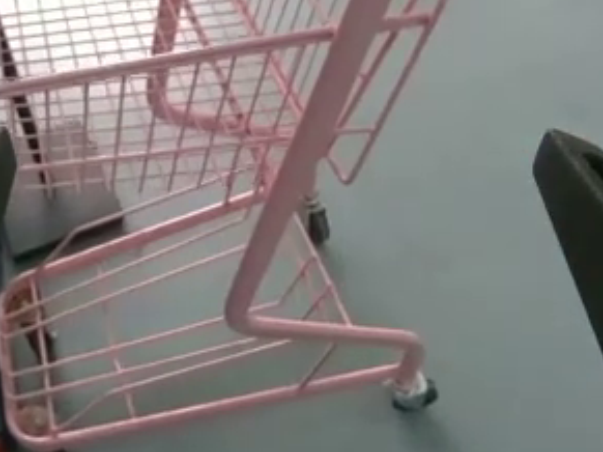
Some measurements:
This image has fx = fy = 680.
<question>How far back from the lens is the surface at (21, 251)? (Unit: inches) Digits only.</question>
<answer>47.5</answer>
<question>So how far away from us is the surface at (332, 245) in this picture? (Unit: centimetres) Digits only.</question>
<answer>128.4</answer>
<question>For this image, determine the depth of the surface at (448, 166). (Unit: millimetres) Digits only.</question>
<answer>1427</answer>
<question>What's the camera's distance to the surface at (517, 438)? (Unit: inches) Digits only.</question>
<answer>43.7</answer>
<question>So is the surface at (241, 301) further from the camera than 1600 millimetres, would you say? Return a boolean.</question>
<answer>false</answer>
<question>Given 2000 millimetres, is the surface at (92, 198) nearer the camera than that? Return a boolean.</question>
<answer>true</answer>
